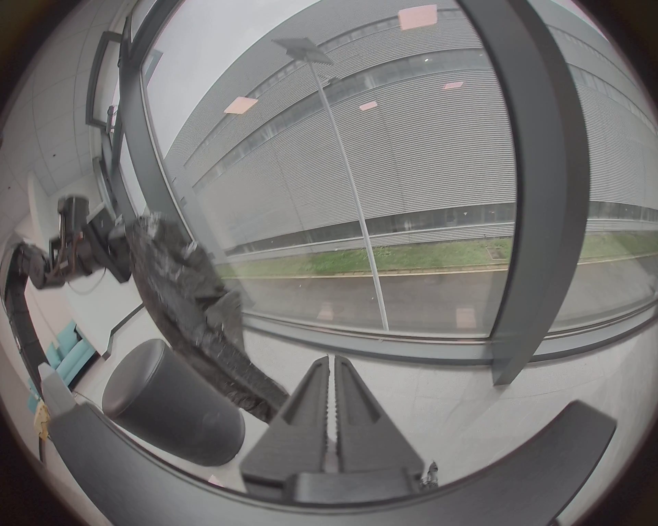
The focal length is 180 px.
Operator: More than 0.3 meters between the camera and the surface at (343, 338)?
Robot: yes
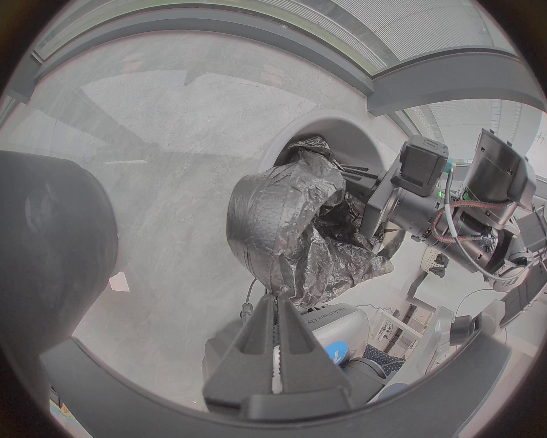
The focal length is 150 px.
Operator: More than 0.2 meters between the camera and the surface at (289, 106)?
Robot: yes
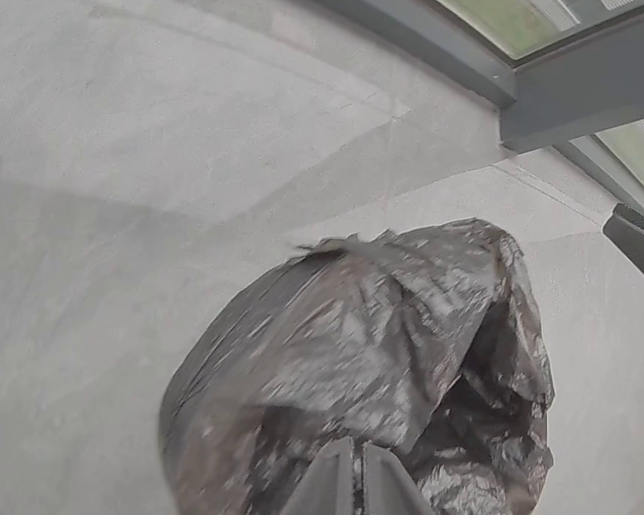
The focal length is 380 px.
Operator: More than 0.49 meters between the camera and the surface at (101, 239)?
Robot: no
